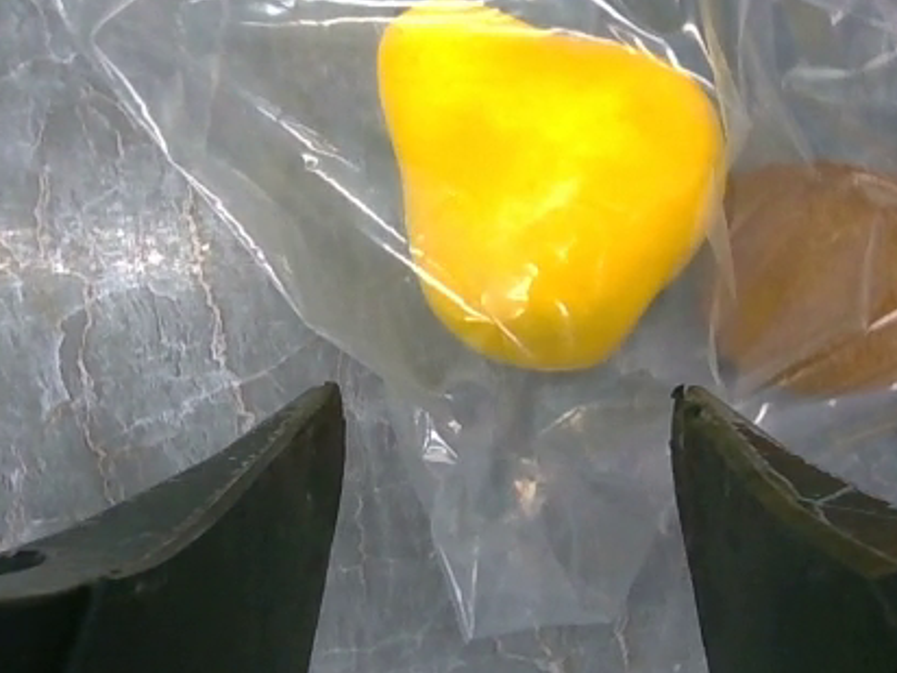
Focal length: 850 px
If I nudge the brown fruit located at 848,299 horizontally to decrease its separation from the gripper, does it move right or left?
Left
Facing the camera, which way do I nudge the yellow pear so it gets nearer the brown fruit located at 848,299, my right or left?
Left
